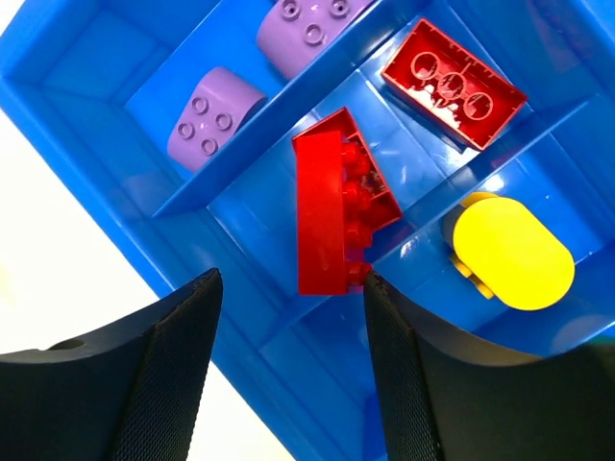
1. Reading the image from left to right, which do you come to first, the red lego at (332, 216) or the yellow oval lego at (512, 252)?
The red lego
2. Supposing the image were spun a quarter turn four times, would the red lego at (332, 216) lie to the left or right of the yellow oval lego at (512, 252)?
Left
